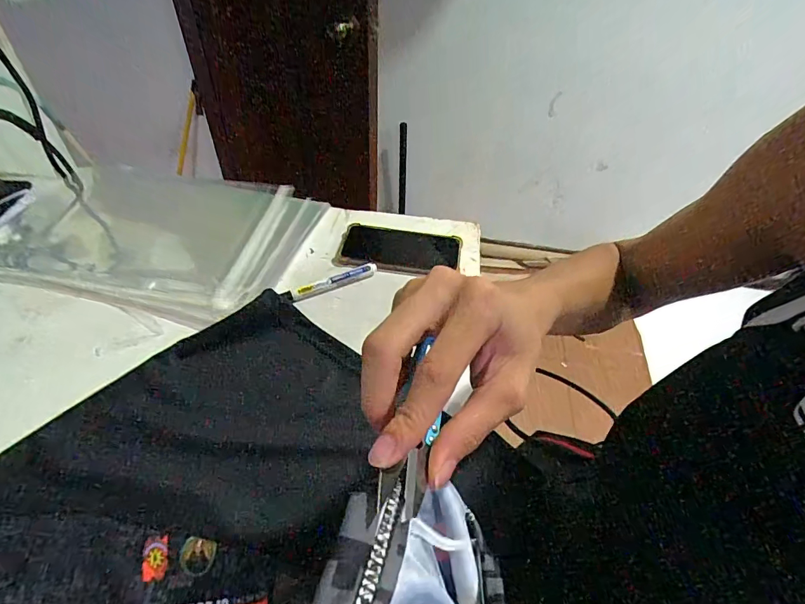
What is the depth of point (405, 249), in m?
0.598
